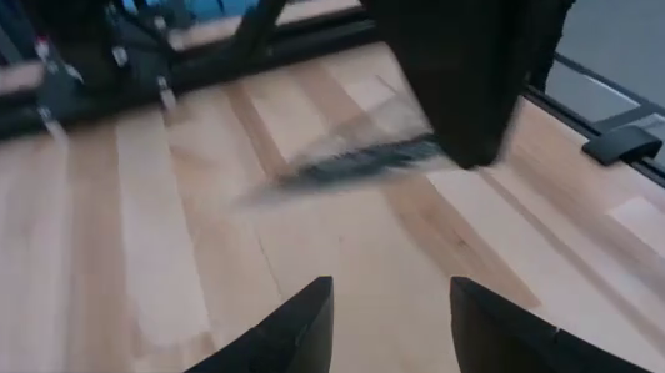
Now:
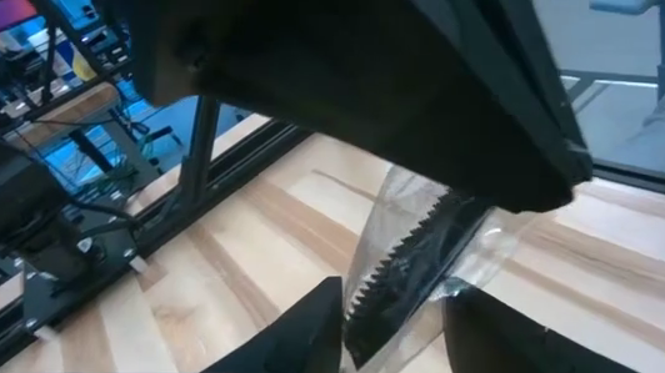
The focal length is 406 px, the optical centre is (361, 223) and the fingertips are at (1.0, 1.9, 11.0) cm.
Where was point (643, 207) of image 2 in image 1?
out of view
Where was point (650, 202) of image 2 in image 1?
out of view
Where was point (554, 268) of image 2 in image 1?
[595, 258]
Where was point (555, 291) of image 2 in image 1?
[589, 277]
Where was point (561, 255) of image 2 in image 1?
[606, 247]
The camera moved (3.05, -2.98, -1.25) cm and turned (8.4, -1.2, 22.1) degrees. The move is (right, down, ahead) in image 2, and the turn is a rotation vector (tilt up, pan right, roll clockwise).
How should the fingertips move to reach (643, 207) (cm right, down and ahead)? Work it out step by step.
In image 1: out of view, so can't triangulate
Depth ≈ 26.5 cm
Right of the camera ≈ 18.6 cm
Down from the camera ≈ -1.0 cm
From the fingertips = (right, down, depth) − fingertips = (18.6, -1.0, 26.5) − (1.0, 1.9, 11.0) = (17.6, -2.9, 15.5) cm
Between the fingers? no
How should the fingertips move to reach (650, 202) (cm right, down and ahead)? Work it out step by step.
In image 1: out of view, so can't triangulate
Depth ≈ 26.6 cm
Right of the camera ≈ 19.2 cm
Down from the camera ≈ -1.4 cm
From the fingertips = (right, down, depth) − fingertips = (19.2, -1.4, 26.6) − (1.0, 1.9, 11.0) = (18.2, -3.3, 15.6) cm
Between the fingers? no
